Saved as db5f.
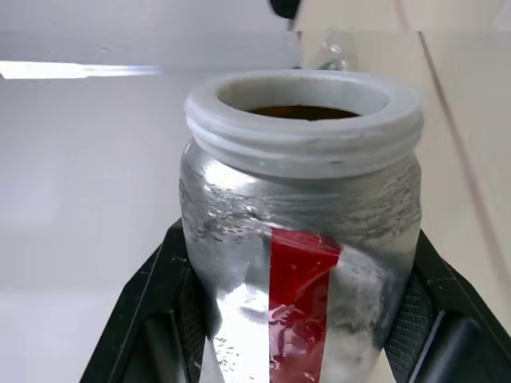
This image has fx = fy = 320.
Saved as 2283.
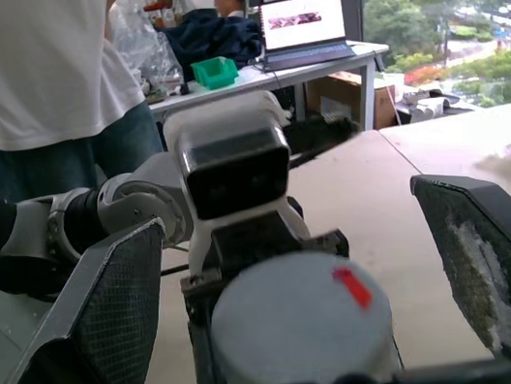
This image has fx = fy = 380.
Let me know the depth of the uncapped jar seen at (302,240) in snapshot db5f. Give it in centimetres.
5.4
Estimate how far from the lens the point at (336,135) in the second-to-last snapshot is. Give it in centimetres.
5.0
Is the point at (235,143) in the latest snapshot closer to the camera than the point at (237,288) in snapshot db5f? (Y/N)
N
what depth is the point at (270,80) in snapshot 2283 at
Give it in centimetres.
139.0
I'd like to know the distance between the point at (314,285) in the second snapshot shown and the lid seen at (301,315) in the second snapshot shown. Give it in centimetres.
1.0
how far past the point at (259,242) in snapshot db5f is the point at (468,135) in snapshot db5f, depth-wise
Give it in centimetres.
13.4
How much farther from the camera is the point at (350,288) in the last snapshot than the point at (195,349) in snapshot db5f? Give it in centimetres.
2.5
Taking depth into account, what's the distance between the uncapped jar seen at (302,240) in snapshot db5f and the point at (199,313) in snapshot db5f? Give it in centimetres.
3.2
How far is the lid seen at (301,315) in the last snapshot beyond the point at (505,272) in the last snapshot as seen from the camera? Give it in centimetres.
2.3
